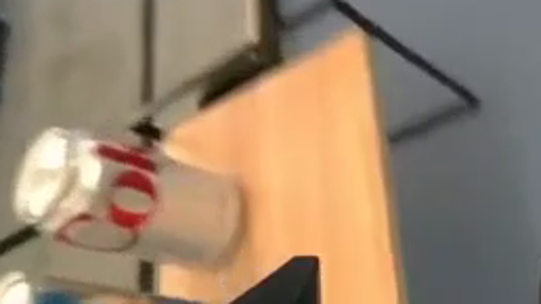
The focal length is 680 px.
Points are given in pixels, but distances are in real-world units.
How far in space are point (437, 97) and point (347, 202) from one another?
196 mm

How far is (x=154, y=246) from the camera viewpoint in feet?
1.357

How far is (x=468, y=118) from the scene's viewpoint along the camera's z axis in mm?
519

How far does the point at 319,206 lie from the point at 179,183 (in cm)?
8.4

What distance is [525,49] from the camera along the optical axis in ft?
1.638

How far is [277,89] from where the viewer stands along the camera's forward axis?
468 millimetres

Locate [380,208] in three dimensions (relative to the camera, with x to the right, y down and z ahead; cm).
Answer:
(6.2, 3.2, 37.3)

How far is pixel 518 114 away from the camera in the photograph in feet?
1.595

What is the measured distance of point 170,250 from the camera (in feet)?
1.391

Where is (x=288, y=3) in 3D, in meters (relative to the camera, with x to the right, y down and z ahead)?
(0.022, -0.160, 0.740)

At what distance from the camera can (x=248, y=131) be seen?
47.8 cm

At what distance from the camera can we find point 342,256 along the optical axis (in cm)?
38.4

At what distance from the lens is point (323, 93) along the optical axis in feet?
1.424

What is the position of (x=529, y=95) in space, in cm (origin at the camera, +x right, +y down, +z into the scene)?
(19.3, -4.2, 48.4)
